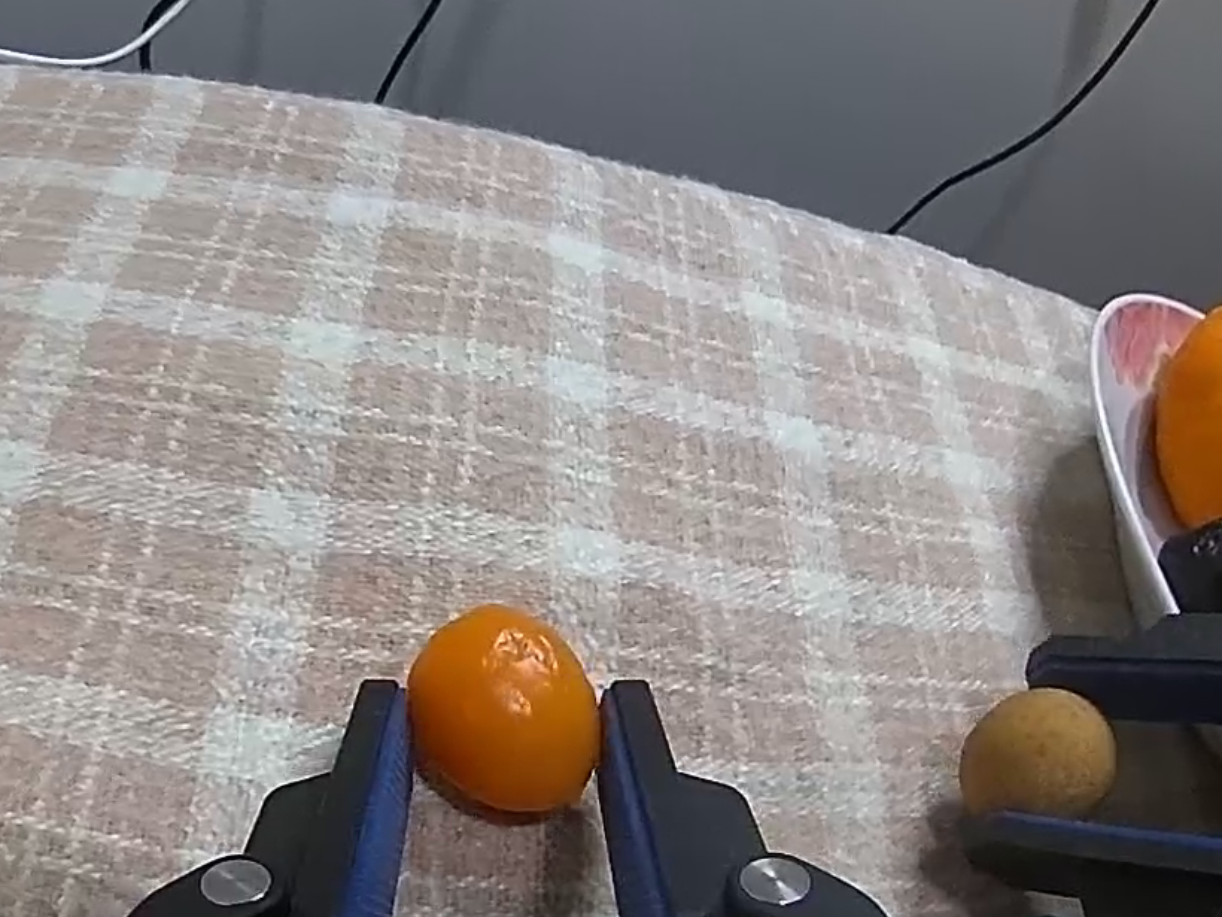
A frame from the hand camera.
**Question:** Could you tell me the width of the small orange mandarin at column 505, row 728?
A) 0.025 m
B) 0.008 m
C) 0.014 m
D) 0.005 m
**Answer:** A

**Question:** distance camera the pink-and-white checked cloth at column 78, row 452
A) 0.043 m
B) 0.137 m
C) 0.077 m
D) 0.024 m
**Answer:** B

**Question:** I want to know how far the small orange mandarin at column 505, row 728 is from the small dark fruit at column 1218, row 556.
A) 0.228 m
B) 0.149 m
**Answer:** B

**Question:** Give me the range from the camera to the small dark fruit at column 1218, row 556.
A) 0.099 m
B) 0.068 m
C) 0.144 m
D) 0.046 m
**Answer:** C

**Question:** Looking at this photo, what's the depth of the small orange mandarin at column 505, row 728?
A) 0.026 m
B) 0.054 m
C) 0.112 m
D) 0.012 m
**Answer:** C

